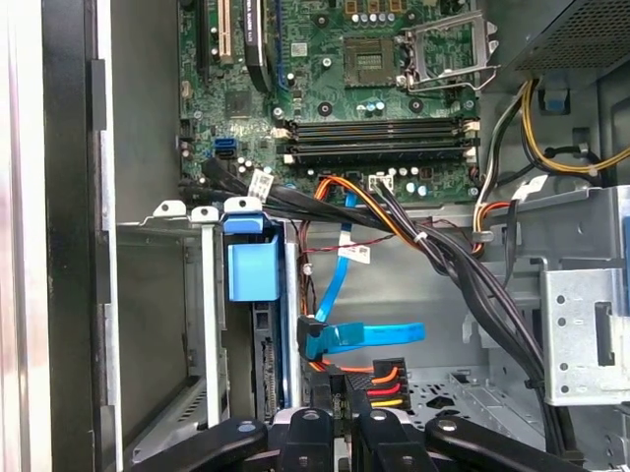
Compared with the point at (77, 292), is the motherboard at (373, 97) closer to the camera? Write 1 for yes and 0 for no.
0

What's the camera depth reading for the point at (177, 358)?
29.9cm.

Looking at this photo, would you say the point at (432, 118) is nearer to the camera than the point at (81, 264)? Write 1 for yes and 0 for no.
0

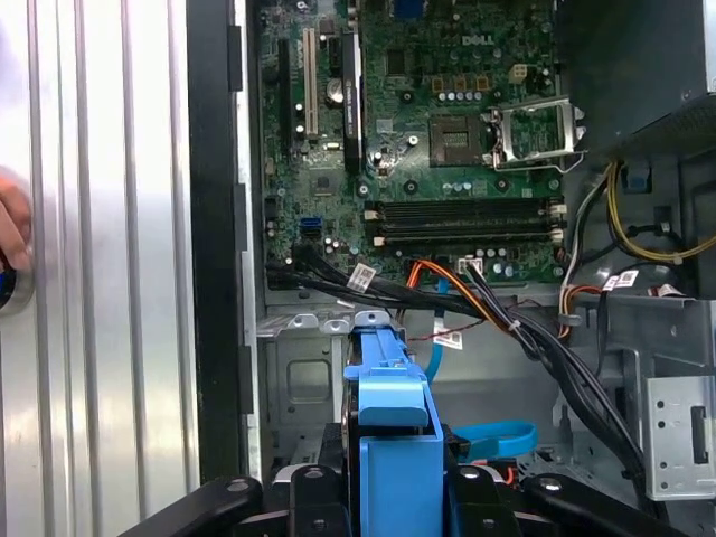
Compared with the motherboard at (446, 67), is the point at (681, 366) closer to the camera? Write 1 for yes and 0 for no.
1

What's the camera depth reading for the disk at (392, 449)?
11.3cm.

Looking at this photo, would you say the point at (403, 229) is nearer to the camera than the point at (630, 329)? Write 1 for yes and 0 for no.
0

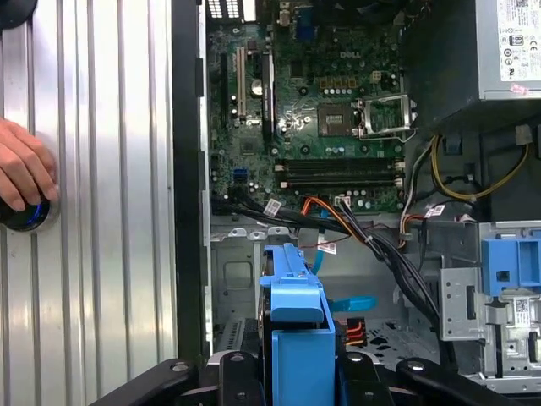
What's the camera depth reading for the round black knob at (18, 216)?
38.8cm.

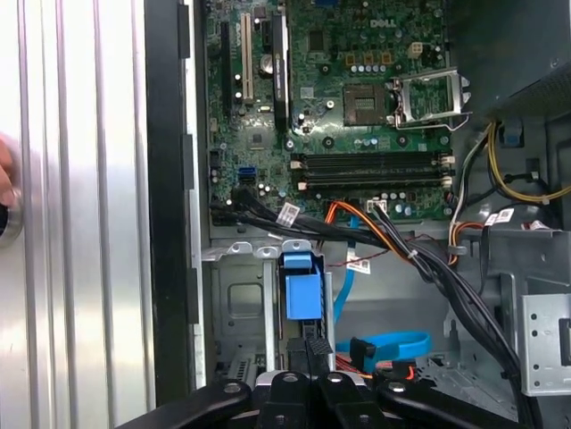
What's the camera depth reading for the point at (428, 307)?
37.1cm.

